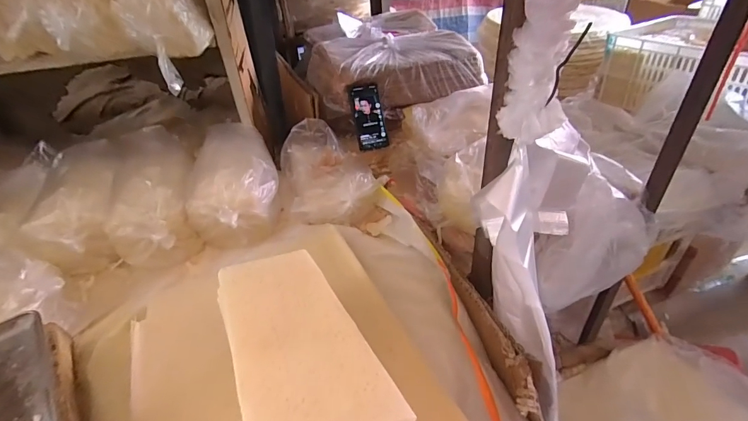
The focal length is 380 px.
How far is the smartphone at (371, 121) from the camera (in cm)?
90.9
